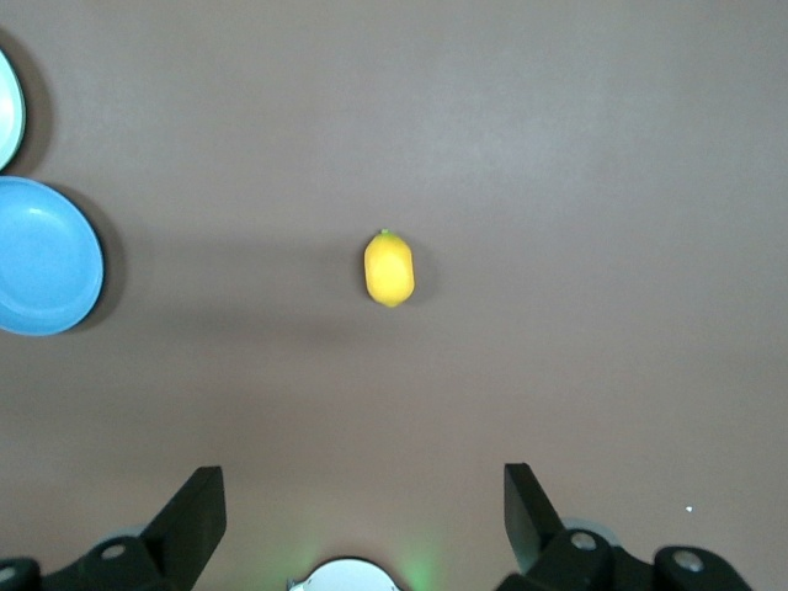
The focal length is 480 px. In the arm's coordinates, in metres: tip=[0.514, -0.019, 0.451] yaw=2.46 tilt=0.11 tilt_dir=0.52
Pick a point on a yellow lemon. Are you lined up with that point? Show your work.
Yellow lemon: at (387, 255)
Going straight down, the gripper lands at: (397, 275)
Offset right in the picture ≈ -0.012 m
Offset up in the picture ≈ 0.023 m
Picture right, in the arm's axes = (cos(yaw), sin(yaw)) = (cos(2.46), sin(2.46)) = (-0.777, 0.630)
Picture up, in the arm's axes = (-sin(yaw), cos(yaw)) = (-0.630, -0.777)
Move = offset right × picture right + offset up × picture up = -0.012 × (-0.777, 0.630) + 0.023 × (-0.630, -0.777) = (-0.005, -0.025) m
New position = tip + move = (0.514, -0.019) + (-0.005, -0.025) = (0.509, -0.044) m
Distance to move = √((-0.005)² + (-0.025)²) = 0.025 m
Lined up (within 0.02 m)? 0.025 ≥ 0.02, so no
